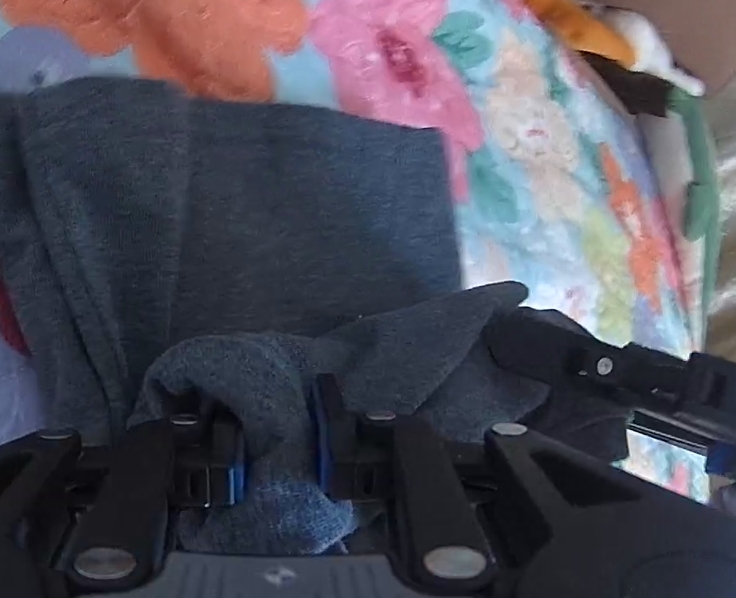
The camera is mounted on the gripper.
**Do you have the dark grey garment in sight? Answer yes or no.**
yes

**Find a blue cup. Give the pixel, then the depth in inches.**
I don't see a blue cup.

**Work out how far the spot at (651, 247) is from the spot at (399, 275). (Unit: inches) A rough figure will do. Reply in plain English.**
~21 in

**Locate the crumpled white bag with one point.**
I'd need a view that shows the crumpled white bag, and this one doesn't.

